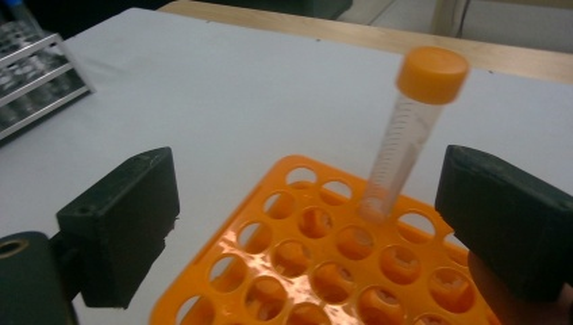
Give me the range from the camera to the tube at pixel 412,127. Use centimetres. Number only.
11.0
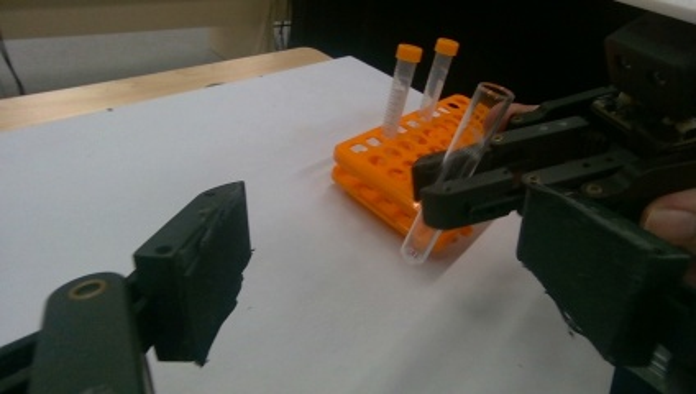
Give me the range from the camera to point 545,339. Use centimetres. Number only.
26.5
